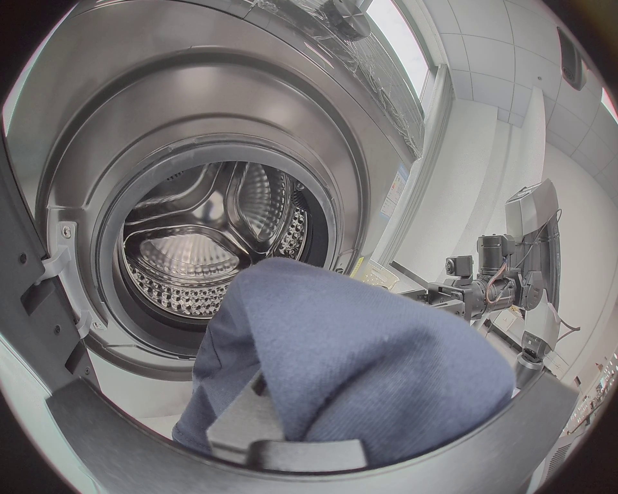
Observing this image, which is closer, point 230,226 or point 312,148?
point 312,148

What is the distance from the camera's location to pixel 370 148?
202 millimetres

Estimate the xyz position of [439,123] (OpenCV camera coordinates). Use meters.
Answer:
(1.565, -1.491, 1.375)

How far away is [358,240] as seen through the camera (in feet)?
1.008

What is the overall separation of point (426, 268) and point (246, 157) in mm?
2530

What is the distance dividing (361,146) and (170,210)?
0.421m

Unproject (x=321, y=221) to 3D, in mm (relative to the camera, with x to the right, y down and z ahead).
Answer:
(18, -36, 240)

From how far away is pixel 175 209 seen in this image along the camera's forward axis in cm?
32.7

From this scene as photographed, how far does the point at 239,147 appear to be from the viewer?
0.119 metres

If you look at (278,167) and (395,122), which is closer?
(278,167)

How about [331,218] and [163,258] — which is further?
[163,258]

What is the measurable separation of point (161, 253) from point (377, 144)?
0.534m

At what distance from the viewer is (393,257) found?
2254 millimetres

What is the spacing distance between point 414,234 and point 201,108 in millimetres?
2520

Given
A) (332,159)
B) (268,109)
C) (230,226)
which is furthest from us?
(230,226)

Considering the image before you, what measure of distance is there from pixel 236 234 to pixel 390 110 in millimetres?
461

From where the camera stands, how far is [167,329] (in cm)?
19.2

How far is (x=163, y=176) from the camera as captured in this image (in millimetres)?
96

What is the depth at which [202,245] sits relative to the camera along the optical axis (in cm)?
41.7

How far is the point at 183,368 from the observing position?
7.65 inches

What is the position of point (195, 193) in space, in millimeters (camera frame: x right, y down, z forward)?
(-264, -125, 333)

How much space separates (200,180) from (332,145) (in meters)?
0.318

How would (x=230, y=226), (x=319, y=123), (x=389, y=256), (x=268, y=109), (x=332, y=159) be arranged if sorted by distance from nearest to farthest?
(x=268, y=109) → (x=319, y=123) → (x=332, y=159) → (x=230, y=226) → (x=389, y=256)
